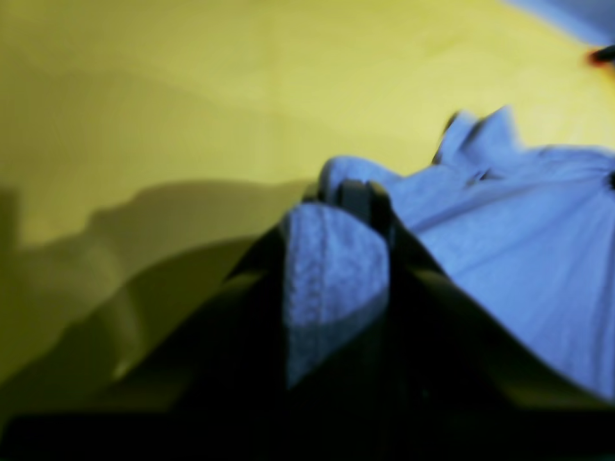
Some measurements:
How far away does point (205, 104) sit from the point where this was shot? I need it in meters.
0.286 m
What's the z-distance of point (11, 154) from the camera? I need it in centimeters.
23.0 cm
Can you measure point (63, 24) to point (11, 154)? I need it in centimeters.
10.6 cm
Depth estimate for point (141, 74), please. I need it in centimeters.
27.4 cm
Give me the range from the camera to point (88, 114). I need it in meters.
0.253 m
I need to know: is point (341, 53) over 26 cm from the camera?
yes
